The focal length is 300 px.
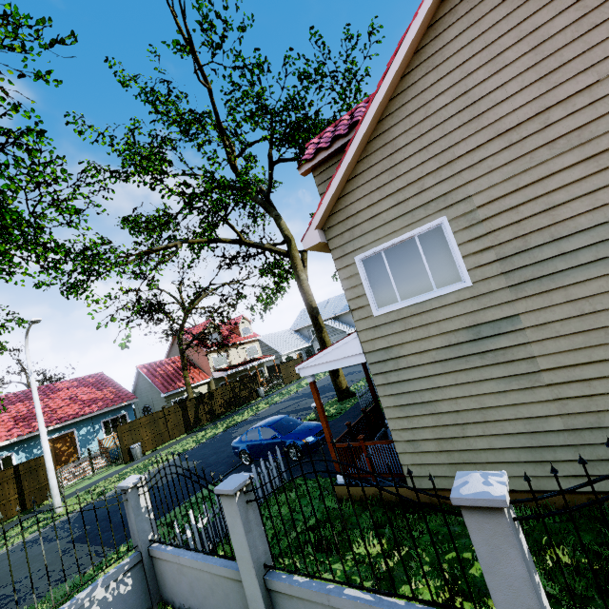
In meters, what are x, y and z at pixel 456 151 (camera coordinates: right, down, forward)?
(2.78, -2.80, 5.57)

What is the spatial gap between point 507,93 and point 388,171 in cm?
219

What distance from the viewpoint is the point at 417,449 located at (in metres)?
6.39

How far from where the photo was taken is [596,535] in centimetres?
451

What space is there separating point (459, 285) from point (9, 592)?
1446 centimetres

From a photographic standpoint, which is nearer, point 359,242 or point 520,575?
point 520,575

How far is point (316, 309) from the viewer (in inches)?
746

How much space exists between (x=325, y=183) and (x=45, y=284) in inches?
665

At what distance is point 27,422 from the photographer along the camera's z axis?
68.4ft

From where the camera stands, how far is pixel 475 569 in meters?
4.57

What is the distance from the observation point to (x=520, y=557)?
2.46 meters

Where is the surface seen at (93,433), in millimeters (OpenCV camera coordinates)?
(-15974, 9772, 23078)

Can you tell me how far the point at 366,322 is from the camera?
6805 mm

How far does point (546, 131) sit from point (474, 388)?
14.7 ft

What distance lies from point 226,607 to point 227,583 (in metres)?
0.44

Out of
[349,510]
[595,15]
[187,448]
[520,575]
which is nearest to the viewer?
[520,575]

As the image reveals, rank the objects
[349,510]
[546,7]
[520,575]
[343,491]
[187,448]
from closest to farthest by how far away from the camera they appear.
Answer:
1. [520,575]
2. [546,7]
3. [349,510]
4. [343,491]
5. [187,448]

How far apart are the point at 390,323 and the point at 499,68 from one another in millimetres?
4812

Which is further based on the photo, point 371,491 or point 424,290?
point 371,491

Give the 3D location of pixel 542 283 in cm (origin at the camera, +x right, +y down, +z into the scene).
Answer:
(394, -35, 504)

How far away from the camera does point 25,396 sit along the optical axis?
23656mm

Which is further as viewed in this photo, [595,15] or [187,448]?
[187,448]

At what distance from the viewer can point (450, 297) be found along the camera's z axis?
5.82 meters
